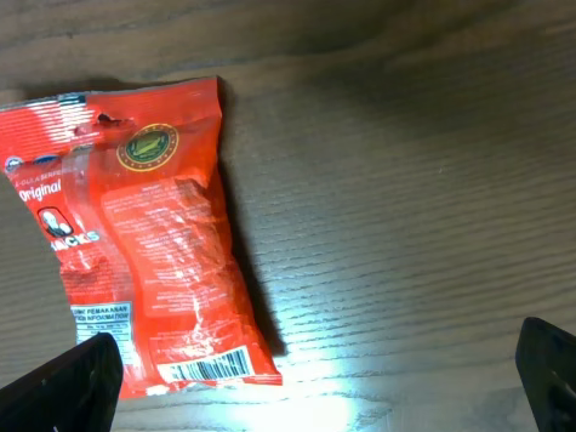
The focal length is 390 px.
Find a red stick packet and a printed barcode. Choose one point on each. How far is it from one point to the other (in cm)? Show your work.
Red stick packet: at (109, 153), depth ~ 18.2 cm
Printed barcode: at (224, 365), depth ~ 19.2 cm
Difference in the image plane ~ 11.5 cm
Depth difference = 19.2 - 18.2 = 1.0 cm
Total distance = sqrt(difference in the image plane**2 + depth difference**2) = sqrt(11.5**2 + 1.0**2) = 11.5 cm
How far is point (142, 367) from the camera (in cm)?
19.1
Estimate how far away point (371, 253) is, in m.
0.21
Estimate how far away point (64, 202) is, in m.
0.18
